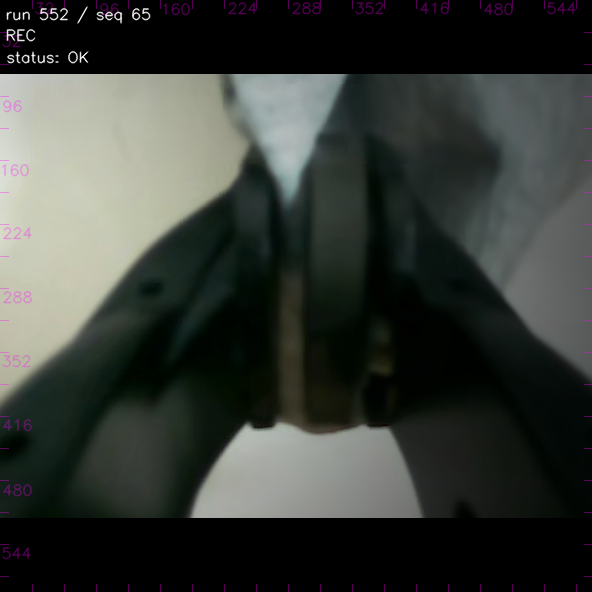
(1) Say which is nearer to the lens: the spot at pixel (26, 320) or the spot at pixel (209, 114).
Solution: spot at pixel (209, 114)
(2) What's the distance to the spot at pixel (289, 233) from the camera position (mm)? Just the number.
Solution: 95
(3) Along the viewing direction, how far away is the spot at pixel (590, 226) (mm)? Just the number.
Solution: 181
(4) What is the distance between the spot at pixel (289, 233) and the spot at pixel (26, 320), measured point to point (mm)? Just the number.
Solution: 168
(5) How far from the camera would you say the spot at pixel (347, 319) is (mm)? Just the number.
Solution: 92
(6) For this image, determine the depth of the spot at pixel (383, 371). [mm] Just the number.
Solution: 100
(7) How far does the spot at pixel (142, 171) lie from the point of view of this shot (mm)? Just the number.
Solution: 206
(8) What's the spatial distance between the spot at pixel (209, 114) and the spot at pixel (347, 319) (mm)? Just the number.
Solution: 120
